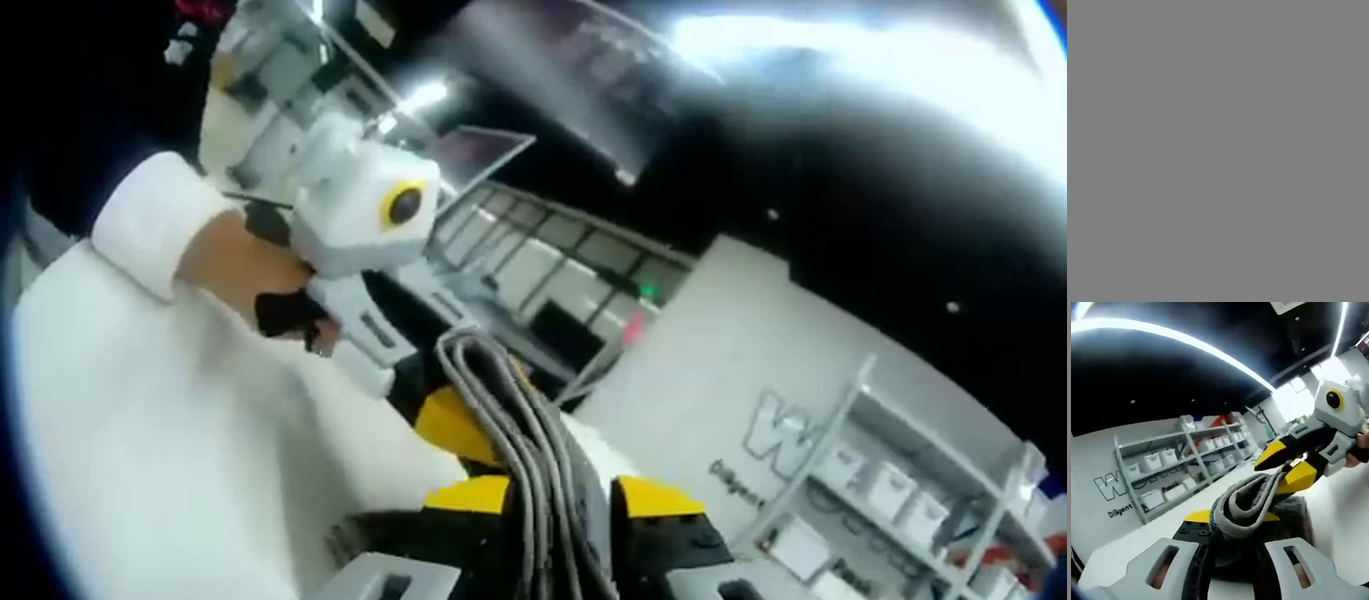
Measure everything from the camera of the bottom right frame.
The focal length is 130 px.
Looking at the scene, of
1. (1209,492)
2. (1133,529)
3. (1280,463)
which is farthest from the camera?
(1133,529)

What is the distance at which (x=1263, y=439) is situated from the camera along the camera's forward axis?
5.289 meters

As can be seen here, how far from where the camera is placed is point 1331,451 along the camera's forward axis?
0.111m

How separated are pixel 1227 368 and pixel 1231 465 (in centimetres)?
242.5

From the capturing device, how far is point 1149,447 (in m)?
2.470

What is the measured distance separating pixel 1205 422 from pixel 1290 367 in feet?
12.089

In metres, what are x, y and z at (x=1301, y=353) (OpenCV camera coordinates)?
(2.558, -3.169, 2.754)

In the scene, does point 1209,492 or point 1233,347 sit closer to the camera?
point 1209,492

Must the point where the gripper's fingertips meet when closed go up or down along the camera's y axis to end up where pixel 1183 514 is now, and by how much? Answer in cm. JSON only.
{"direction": "down", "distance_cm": 28.1}

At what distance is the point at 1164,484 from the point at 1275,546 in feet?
9.637

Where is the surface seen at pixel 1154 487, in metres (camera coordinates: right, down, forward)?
(-1.370, 0.753, 2.454)

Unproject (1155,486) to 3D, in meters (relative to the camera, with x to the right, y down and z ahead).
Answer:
(-1.358, 0.741, 2.464)

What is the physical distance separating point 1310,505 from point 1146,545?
1.789 ft

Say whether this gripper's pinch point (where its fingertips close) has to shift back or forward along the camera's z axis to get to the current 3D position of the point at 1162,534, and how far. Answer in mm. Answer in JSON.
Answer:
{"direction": "forward", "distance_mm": 299}

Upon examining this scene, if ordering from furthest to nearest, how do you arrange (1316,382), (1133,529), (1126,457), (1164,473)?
(1316,382), (1164,473), (1126,457), (1133,529)

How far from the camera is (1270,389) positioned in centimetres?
464.1

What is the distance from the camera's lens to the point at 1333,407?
0.114 m

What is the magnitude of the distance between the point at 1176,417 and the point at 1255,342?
285.7cm

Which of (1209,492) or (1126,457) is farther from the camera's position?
(1126,457)

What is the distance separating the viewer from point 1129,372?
4.785 ft

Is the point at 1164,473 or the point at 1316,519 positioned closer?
the point at 1316,519

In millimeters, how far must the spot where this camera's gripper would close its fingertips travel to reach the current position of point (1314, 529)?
148

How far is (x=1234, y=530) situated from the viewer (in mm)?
65

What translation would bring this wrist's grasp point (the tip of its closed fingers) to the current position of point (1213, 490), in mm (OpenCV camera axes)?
(-55, 229, 769)

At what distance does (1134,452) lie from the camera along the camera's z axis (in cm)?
218.9

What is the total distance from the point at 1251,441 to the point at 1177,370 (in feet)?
12.634

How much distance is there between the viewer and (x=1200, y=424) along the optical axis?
10.862ft
